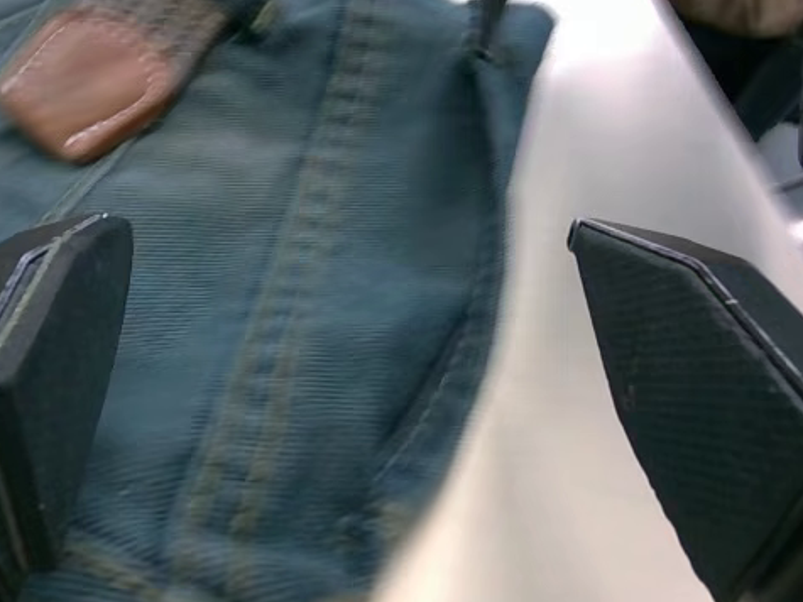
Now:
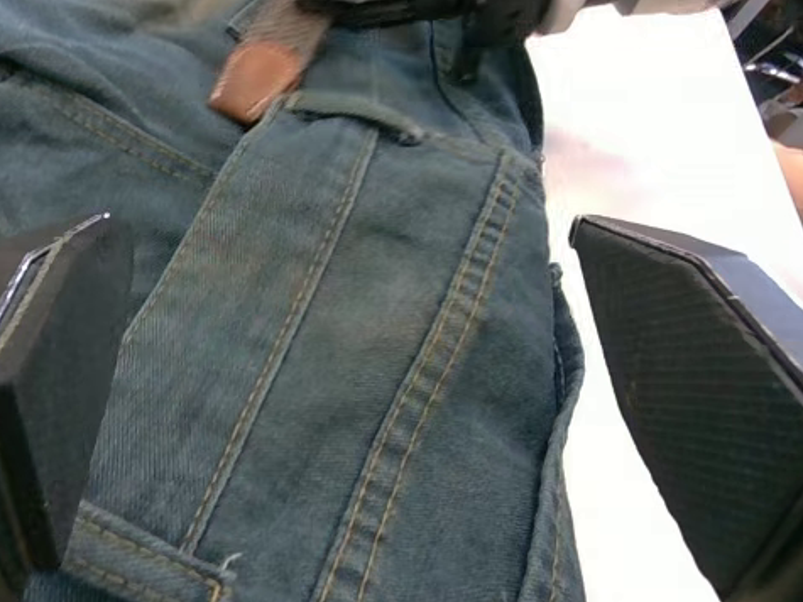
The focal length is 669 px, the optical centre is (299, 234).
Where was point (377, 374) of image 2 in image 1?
[179, 157]
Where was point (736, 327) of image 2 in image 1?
on the gripper
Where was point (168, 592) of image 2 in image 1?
out of view
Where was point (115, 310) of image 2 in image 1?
on the gripper
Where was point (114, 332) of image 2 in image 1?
on the gripper
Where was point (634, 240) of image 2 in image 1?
on the gripper
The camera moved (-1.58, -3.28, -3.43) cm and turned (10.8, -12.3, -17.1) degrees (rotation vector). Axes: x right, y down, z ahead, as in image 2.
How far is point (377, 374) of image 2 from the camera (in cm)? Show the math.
In image 1: (179, 157)
Lens distortion: small
Corrected for the turn = (179, 157) rotated by (-10.8, 12.3, 17.1) degrees = (331, 272)
Disparity in y = 272 - 374 = -102 px
Pixels from centre = 272 - 234 = 38 px
Depth = (focal length · move down - pixels from centre · move ahead) / disparity = (669 · (-3.28) - 38 · (-3.43)) / (-102) = (-2194.32 - (-130.34)) / (-102) = -2063.98 / (-102) = 20.2 cm
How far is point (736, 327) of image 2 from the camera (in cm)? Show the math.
In image 1: it moves with the camera, so can't triangulate
Depth by eye ≈ 6.8 cm
